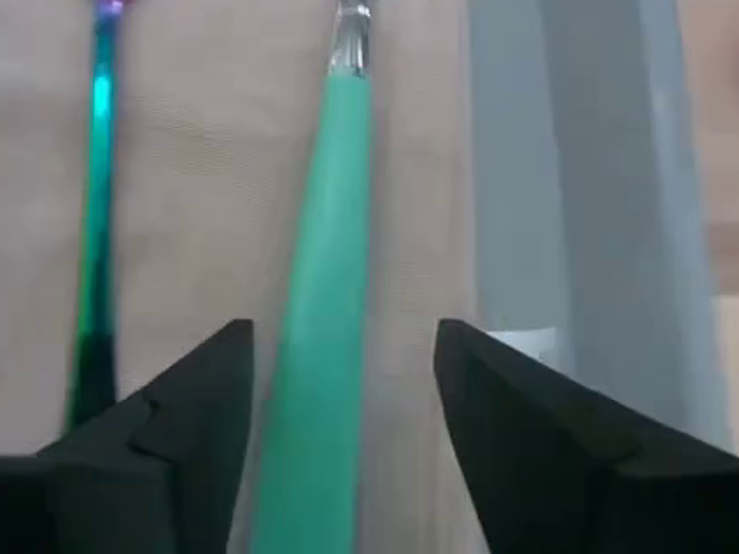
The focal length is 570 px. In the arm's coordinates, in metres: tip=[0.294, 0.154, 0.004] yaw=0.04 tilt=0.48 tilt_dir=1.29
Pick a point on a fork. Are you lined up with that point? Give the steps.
Fork: pixel (98, 186)
Where the gripper would land: (345, 339)
Offset right in the image ≈ -0.050 m
Offset up in the image ≈ 0.031 m
Image right, in the arm's axes = (cos(yaw), sin(yaw)) = (cos(0.04), sin(0.04)) = (0.999, 0.040)
Image up, in the arm's axes = (-sin(yaw), cos(yaw)) = (-0.040, 0.999)
Move = offset right * image right + offset up * image up = -0.050 * (0.999, 0.040) + 0.031 * (-0.040, 0.999) = (-0.051, 0.029) m
Goal = tip + move = (0.294, 0.154) + (-0.051, 0.029) = (0.243, 0.183) m
Distance to move = sqrt((-0.051)^2 + 0.029^2) = 0.059 m
Lined up (within 0.02 m)? 0.059 >= 0.02, so no
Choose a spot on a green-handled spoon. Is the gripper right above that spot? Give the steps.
Green-handled spoon: pixel (324, 256)
Where the gripper would land: (345, 339)
Offset right in the image ≈ -0.004 m
Offset up in the image ≈ 0.016 m
Image right, in the arm's axes = (cos(yaw), sin(yaw)) = (cos(0.04), sin(0.04)) = (0.999, 0.040)
Image up, in the arm's axes = (-sin(yaw), cos(yaw)) = (-0.040, 0.999)
Move = offset right * image right + offset up * image up = -0.004 * (0.999, 0.040) + 0.016 * (-0.040, 0.999) = (-0.005, 0.016) m
Goal = tip + move = (0.294, 0.154) + (-0.005, 0.016) = (0.289, 0.170) m
Distance to move = sqrt((-0.005)^2 + 0.016^2) = 0.017 m
Lined up (within 0.02 m)? 0.017 < 0.02, so yes
